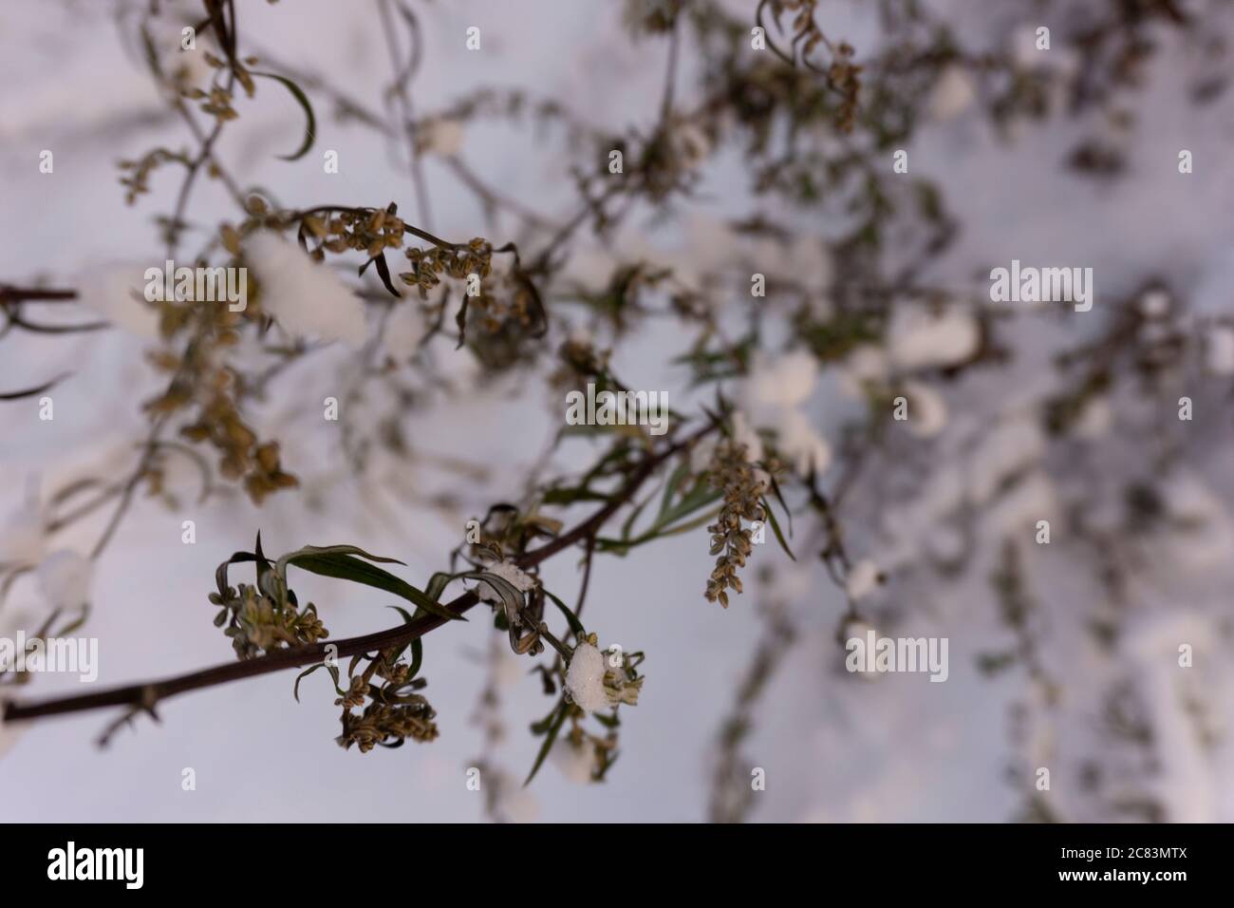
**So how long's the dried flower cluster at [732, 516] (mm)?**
approximately 27 millimetres

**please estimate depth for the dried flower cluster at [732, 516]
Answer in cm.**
approximately 15.9 centimetres

